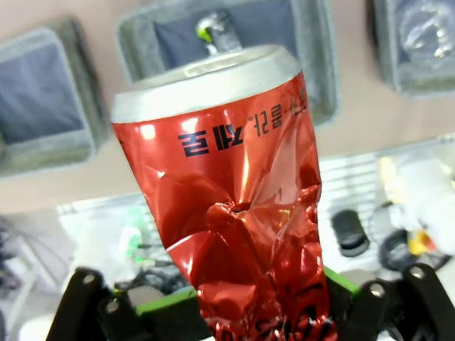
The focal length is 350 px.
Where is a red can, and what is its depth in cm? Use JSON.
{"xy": [235, 205], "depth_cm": 9.2}
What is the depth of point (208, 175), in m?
0.09
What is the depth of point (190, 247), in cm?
9.7
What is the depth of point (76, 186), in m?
0.64
